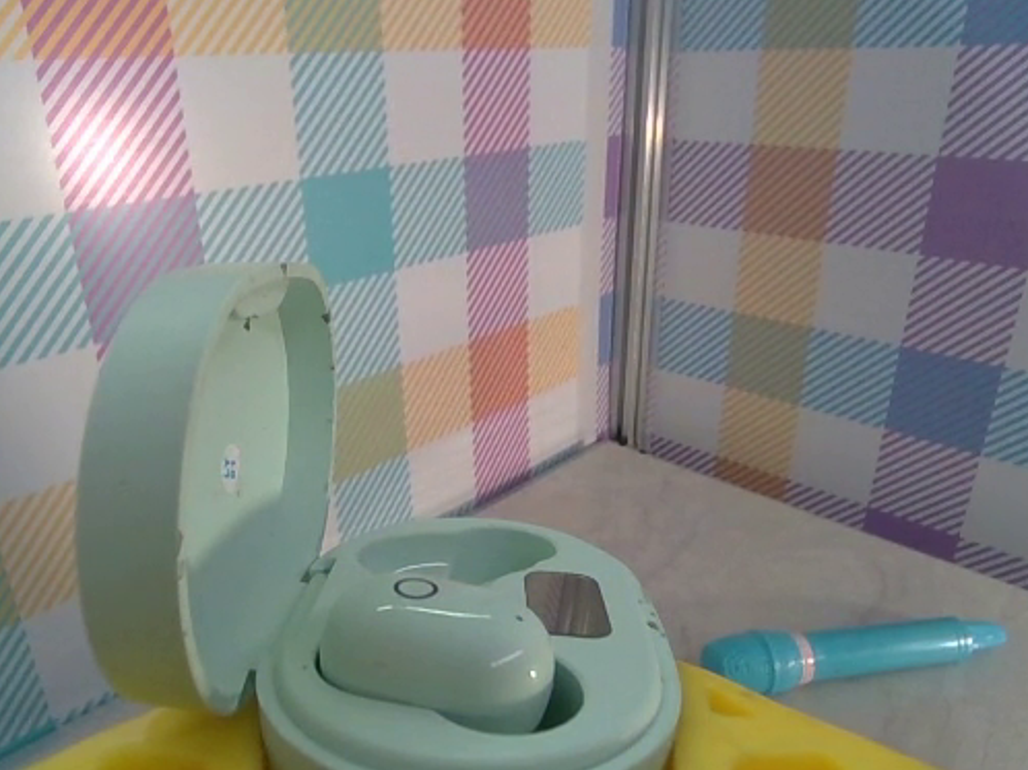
If this photo were cropped to just its right half, would most of the lid survive the crop?
=> no
Would a person facing the camera see the lid to the left of the seated earbud located at (457, 649)?
=> no
Rotating the image by a half turn, which half holds the charging case located at (209, 591), right or left?
=> right
Counting pixel columns from the left edge, does the charging case located at (209, 591) come before the middle column?
=> yes
